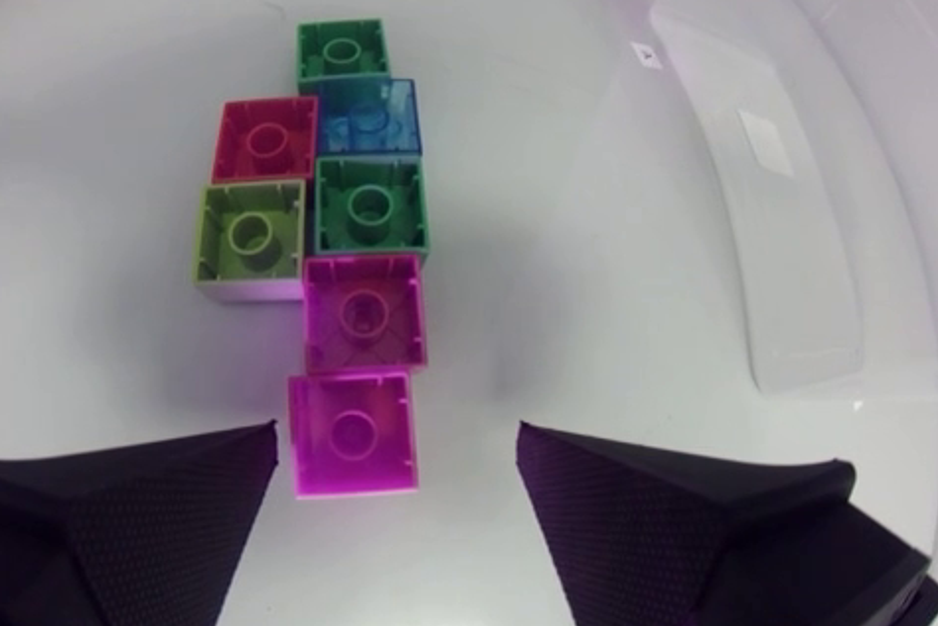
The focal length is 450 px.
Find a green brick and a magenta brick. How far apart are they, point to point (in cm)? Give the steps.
Green brick: pixel (370, 190), depth ≈ 12.7 cm
Magenta brick: pixel (352, 407), depth ≈ 11.5 cm
Difference in the image plane ≈ 6.1 cm
Depth difference = 12.7 − 11.5 = 1.2 cm
Total distance = √(difference in the image plane² + depth difference²) = √(6.1² + 1.2²) = 6.2 cm
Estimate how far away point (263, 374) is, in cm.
13.4
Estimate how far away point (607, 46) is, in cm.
18.2
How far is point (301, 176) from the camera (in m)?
0.124
